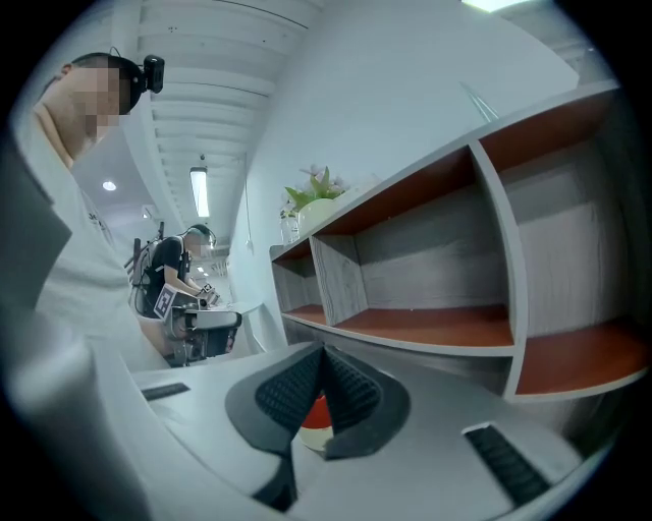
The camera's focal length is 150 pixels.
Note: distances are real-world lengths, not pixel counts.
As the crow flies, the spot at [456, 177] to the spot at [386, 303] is 0.29 m.
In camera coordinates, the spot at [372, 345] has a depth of 0.39 m.
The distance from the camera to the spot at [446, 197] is 0.22 m.
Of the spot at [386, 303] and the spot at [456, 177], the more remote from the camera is the spot at [386, 303].
